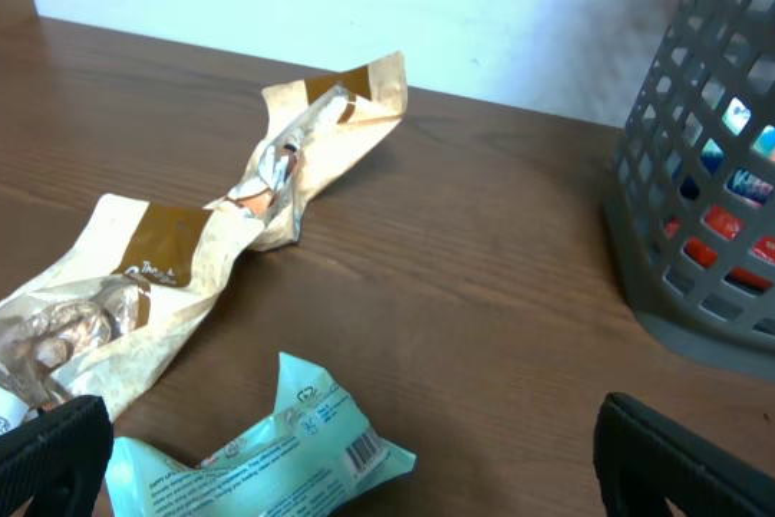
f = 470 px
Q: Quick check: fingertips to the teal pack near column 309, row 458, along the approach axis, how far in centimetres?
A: 6.2 centimeters
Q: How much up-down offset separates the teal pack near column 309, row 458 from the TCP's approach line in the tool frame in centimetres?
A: Down: 8.2 centimeters
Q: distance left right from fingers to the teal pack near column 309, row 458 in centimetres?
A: Left: 0.8 centimeters
